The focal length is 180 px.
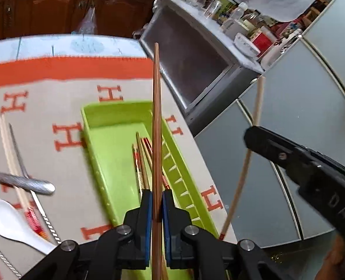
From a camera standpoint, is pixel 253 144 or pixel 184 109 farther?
pixel 184 109

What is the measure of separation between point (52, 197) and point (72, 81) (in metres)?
0.208

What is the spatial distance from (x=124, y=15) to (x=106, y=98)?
31.42 inches

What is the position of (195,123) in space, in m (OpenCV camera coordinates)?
(0.111, -0.079, 0.831)

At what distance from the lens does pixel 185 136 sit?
345 millimetres

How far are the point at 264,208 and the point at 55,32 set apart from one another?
122.7cm

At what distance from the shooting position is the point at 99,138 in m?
0.251

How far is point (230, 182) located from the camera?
682 mm

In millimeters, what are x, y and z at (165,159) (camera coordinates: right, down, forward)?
(-10, 30, 278)

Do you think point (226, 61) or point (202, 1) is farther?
point (202, 1)

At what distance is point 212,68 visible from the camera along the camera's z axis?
2.124 ft

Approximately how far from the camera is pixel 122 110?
0.261 meters

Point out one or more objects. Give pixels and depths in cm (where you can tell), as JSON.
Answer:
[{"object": "green tray", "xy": [107, 133], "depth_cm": 26.3}, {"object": "brown chopstick", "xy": [155, 116]}]

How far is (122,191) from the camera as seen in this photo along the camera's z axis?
22.9 cm

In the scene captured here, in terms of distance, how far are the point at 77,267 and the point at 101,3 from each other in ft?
3.297

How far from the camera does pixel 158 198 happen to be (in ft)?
0.384

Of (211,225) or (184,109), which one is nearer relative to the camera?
(211,225)

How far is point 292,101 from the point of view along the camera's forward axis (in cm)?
45.8
